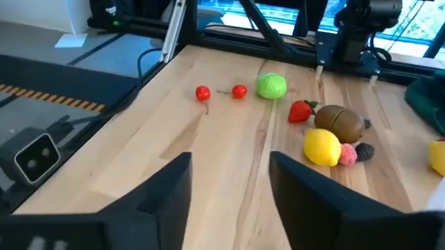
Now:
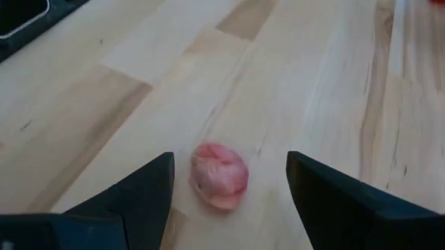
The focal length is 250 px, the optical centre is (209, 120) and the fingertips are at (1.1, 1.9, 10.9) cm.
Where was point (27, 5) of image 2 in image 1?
[49, 161]
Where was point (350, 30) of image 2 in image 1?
[239, 148]
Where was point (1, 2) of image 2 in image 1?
[37, 163]
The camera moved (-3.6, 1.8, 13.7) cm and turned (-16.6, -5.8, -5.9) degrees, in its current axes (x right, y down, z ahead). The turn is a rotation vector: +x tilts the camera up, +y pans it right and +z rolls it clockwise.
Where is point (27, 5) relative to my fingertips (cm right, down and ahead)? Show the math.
In image 1: (49, 161)
Lens distortion: small
Corrected for the turn = (49, 161) rotated by (16.6, 5.8, 5.9) degrees = (83, 73)
Shift in y = 73 - 5 = 68 px
Pixels from centre = 73 - 120 = -47 px
Depth = (focal length * move down - pixels from centre * move ahead) / shift = (250 * 1.8 - (-47) * 13.7) / 68 = (450 - (-643.9)) / 68 = 1093.9 / 68 = 16.1 cm
Right of the camera ≈ -12.0 cm
Down from the camera ≈ -7.4 cm
From the fingertips = (right, down, depth) - fingertips = (-12.0, -7.4, 16.1) - (1.1, 1.9, 10.9) = (-13.1, -9.3, 5.2) cm
Is that point where the fingertips would close? no
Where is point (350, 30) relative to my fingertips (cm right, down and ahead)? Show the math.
In image 1: (239, 148)
Lens distortion: small
Corrected for the turn = (239, 148) rotated by (16.6, 5.8, 5.9) degrees = (266, 79)
Shift in x = 266 - 350 = -84 px
Pixels from centre = 266 - 209 = 57 px
Depth = (focal length * move right - pixels from centre * move ahead) / shift = (250 * (-3.6) - 57 * 13.7) / (-84) = (-900 - 780.9) / (-84) = -1680.9 / (-84) = 20.0 cm
Right of the camera ≈ 11.4 cm
Down from the camera ≈ -7.3 cm
From the fingertips = (right, down, depth) - fingertips = (11.4, -7.3, 20.0) - (1.1, 1.9, 10.9) = (10.3, -9.2, 9.1) cm
Is that point where the fingertips would close? no
